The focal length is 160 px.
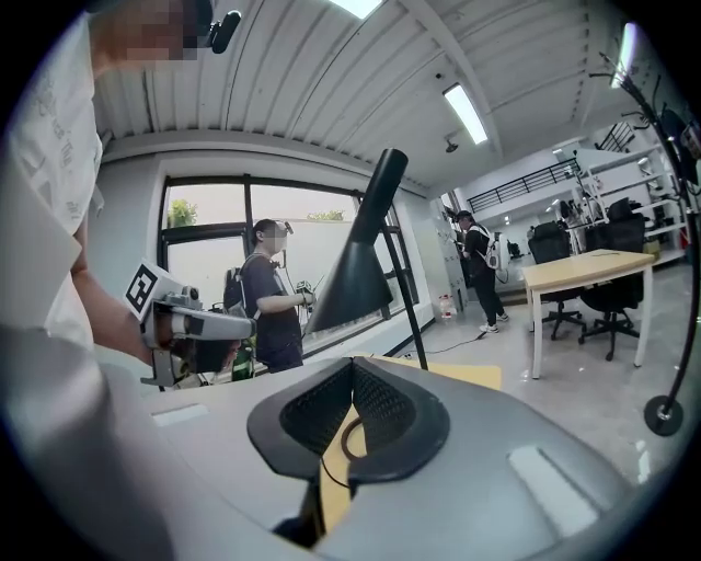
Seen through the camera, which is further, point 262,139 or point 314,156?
point 314,156

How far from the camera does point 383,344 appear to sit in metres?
2.04

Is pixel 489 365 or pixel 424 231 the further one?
pixel 424 231

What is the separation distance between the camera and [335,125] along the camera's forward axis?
155.9 centimetres

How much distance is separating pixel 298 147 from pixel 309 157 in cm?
18.6

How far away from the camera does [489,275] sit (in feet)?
5.67

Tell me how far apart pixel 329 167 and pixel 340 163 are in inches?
6.43

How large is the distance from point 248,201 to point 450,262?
10.480 ft

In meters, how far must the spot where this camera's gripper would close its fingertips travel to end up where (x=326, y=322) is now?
0.11

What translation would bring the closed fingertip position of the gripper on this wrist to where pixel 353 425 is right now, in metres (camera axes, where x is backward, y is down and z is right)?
(-0.199, 0.290, 0.007)

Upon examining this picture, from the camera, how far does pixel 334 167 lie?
2098mm

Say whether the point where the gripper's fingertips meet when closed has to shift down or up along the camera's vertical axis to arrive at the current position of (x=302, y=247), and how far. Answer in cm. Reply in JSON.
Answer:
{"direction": "up", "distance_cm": 42.7}

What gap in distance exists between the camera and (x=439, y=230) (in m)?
2.69

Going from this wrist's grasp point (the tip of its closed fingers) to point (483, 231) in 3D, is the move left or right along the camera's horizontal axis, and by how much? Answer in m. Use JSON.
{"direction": "right", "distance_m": 1.644}

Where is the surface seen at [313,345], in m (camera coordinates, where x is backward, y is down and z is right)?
(-1.901, 0.840, -0.480)

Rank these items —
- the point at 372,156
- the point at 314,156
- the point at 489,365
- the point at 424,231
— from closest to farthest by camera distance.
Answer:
the point at 489,365 < the point at 314,156 < the point at 372,156 < the point at 424,231

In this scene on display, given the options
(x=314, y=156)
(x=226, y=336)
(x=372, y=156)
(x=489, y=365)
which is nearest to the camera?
(x=226, y=336)

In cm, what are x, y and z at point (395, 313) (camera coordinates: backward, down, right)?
(-269.4, 62.3, 71.9)

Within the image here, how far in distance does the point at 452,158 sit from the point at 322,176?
99.75 inches

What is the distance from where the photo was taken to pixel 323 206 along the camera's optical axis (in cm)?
228.9

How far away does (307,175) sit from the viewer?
1997 millimetres

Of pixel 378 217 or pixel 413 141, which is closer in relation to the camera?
pixel 378 217

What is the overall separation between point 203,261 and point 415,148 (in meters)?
3.26

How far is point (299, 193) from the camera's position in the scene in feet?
6.84

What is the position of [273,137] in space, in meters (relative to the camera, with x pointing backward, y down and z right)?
(-1.451, -1.600, -0.916)

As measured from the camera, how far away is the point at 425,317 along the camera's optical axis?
2684 millimetres

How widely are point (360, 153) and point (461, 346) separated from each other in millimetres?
3021
